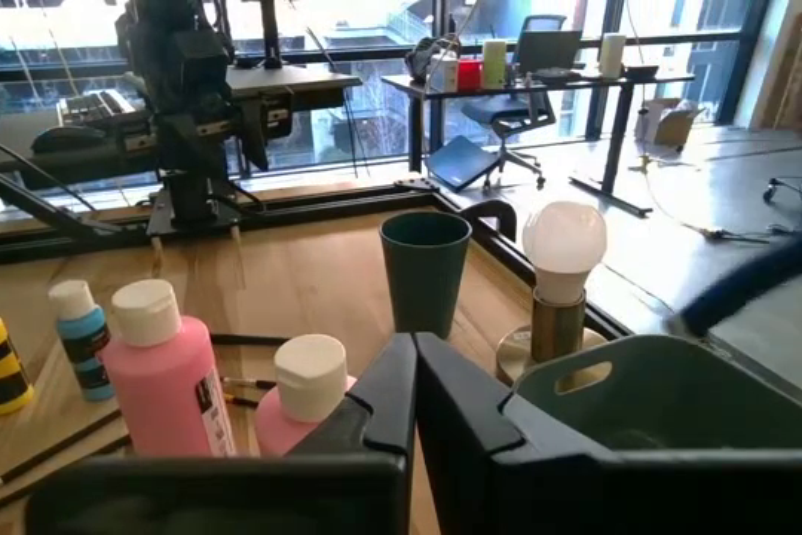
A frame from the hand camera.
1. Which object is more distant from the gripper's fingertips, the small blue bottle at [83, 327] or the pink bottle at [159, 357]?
the small blue bottle
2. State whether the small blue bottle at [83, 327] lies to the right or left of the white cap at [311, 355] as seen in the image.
left
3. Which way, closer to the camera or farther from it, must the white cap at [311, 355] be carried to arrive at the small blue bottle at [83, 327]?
farther
